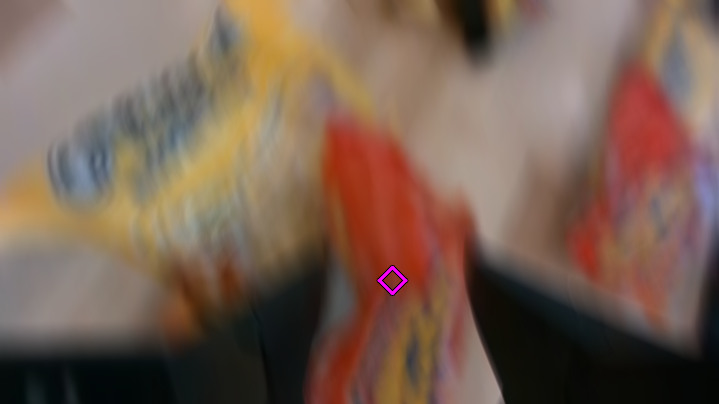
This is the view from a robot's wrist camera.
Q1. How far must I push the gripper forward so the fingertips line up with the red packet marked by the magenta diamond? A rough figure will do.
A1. 1 inch

